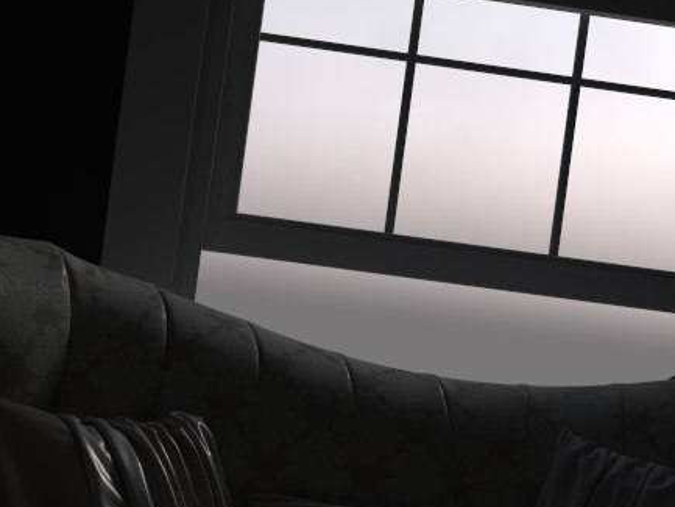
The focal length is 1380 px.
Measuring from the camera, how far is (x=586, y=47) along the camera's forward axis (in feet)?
11.8

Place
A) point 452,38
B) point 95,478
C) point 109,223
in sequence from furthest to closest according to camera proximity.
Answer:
point 452,38 > point 109,223 > point 95,478

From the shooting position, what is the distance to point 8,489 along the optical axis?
235cm

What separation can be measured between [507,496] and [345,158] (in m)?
1.05

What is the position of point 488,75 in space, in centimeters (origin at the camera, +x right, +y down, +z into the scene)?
(38, -45, 358)

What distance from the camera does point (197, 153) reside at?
342cm

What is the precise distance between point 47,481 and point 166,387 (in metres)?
0.47

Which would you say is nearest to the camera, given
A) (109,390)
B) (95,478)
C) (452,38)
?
(95,478)

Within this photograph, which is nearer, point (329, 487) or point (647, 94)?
point (329, 487)

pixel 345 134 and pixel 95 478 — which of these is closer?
pixel 95 478

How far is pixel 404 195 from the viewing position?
354cm

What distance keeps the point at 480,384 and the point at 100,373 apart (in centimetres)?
86

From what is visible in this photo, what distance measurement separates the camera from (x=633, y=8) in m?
3.54

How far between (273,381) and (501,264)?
0.90 m

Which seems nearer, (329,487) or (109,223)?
(329,487)

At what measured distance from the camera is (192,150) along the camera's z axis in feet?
11.2

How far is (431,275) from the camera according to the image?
3.52m

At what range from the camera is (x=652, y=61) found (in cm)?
363

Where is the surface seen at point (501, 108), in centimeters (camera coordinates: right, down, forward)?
(42, -37, 358)

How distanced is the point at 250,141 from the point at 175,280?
404mm

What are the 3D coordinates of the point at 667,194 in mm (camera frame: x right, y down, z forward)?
(847, -150, 3620)

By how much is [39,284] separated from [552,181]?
1.48m

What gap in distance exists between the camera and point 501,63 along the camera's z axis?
358 cm
